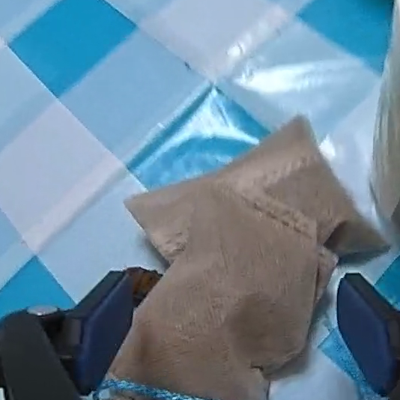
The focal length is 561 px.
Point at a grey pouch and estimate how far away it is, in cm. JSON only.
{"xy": [242, 271], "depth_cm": 18.8}
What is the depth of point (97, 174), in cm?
24.3
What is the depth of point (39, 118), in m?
0.260
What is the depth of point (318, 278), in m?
0.191
